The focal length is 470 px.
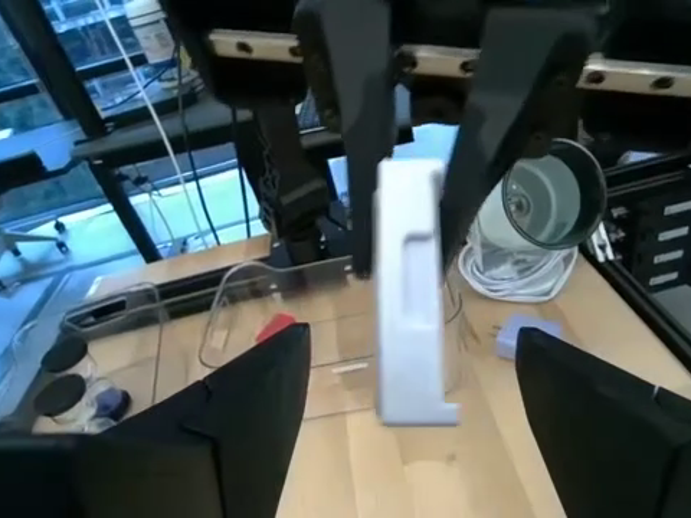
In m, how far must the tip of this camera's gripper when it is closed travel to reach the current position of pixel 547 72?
0.089

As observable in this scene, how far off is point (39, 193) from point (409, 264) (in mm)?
3690

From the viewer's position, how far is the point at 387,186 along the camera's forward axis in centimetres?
11.3

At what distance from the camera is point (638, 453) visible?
0.205ft

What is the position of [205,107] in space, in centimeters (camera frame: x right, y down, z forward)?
(-31.2, -34.0, 105.9)

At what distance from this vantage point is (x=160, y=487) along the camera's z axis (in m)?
0.046

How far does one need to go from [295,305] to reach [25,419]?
1.138 ft

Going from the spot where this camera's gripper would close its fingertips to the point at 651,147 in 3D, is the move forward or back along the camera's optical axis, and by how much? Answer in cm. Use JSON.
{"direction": "forward", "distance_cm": 5.6}

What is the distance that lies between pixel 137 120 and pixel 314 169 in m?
0.679

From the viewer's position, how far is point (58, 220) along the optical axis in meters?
3.281

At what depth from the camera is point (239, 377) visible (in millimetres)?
76

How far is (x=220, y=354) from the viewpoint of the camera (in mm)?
601

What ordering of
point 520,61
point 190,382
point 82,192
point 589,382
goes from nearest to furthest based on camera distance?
1. point 589,382
2. point 520,61
3. point 190,382
4. point 82,192

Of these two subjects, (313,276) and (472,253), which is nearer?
(472,253)

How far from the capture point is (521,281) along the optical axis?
537 mm

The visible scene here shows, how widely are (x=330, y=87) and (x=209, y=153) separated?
0.916m

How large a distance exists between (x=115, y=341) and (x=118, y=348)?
2.2cm

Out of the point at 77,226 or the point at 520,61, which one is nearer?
the point at 520,61

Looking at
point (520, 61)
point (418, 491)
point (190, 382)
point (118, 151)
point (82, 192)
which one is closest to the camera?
point (520, 61)

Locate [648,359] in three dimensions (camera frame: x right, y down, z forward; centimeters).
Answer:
(29.9, 9.9, 44.1)

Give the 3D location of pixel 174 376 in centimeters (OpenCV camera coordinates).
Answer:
(-21.2, 14.7, 59.0)

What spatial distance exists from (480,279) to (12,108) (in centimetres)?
339.6

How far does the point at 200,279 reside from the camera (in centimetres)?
71.9

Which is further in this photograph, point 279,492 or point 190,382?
point 190,382

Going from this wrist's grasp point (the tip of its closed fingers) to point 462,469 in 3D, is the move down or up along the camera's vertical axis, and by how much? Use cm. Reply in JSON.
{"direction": "down", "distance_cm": 16.5}

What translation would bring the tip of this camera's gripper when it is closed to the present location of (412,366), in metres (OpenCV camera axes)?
(-0.001, 0.003, -0.011)

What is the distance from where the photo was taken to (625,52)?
0.143m
